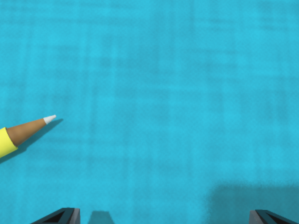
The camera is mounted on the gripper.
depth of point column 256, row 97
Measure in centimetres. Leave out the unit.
17.0
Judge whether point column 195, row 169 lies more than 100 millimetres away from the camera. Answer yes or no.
yes
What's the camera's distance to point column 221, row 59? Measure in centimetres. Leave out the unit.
17.5
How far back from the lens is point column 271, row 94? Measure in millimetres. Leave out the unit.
171
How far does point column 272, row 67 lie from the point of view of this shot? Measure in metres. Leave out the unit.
0.176
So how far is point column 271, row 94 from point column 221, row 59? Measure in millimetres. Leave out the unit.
30
